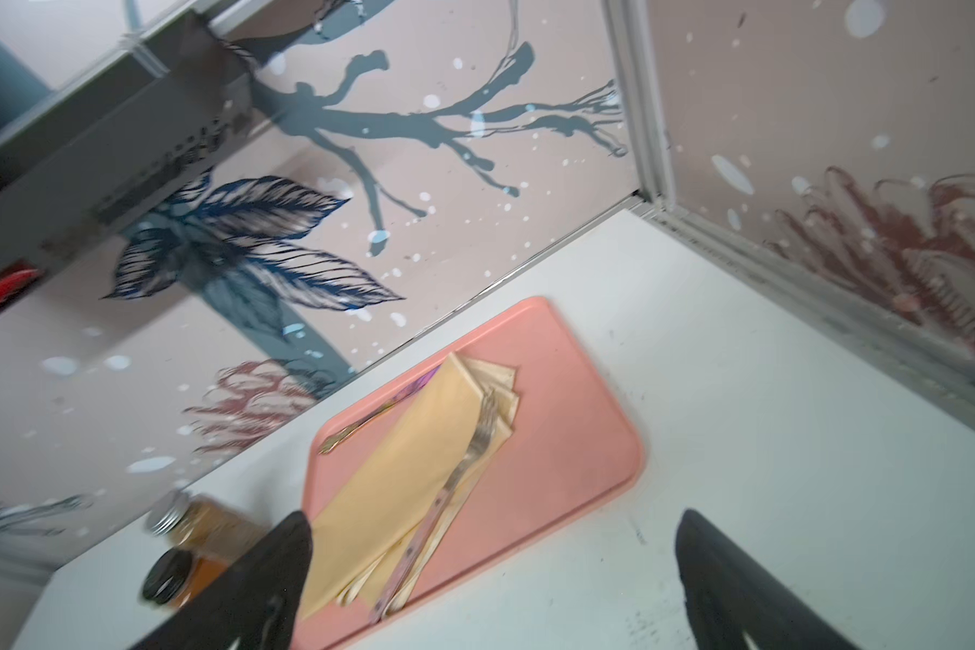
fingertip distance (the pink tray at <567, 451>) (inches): 10.6
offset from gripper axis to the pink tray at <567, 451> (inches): right by 2.7, down by 6.7
